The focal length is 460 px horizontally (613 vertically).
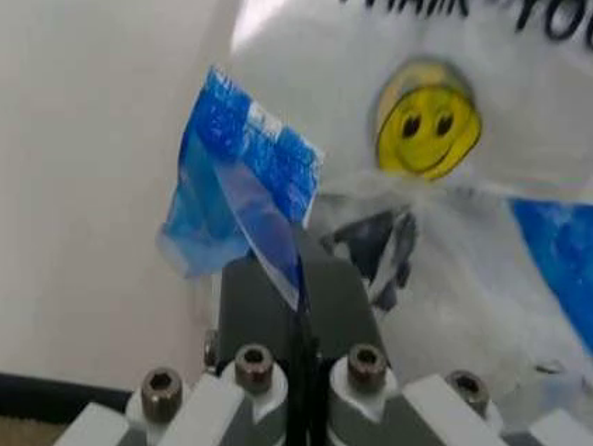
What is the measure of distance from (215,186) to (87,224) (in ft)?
0.931

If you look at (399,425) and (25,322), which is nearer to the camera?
(399,425)

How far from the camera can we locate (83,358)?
0.458 m

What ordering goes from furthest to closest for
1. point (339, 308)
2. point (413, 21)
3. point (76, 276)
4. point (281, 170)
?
point (76, 276) → point (413, 21) → point (281, 170) → point (339, 308)

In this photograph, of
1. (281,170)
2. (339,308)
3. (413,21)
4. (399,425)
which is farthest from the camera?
(413,21)

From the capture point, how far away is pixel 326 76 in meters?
0.313

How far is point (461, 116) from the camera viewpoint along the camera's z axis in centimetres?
39.0

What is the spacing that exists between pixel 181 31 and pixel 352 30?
0.410 feet

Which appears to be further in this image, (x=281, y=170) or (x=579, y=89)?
(x=579, y=89)

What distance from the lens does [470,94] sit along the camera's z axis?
0.384 m

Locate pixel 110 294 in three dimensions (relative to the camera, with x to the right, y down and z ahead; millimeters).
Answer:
(-183, 53, 427)

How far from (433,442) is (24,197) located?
0.396 meters

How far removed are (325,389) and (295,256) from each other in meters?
0.040

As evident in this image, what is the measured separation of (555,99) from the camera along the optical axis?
0.389 m

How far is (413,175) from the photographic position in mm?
389

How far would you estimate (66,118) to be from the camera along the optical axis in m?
0.347

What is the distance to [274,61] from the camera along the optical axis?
0.305m

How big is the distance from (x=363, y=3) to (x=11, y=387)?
1.481 feet

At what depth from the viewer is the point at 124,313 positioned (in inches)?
17.27

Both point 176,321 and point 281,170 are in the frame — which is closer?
point 281,170

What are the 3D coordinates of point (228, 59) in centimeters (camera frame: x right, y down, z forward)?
(-4.6, -8.2, 30.6)

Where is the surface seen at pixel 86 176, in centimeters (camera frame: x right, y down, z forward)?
(-17.9, -3.0, 37.1)

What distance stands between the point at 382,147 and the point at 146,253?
0.726ft
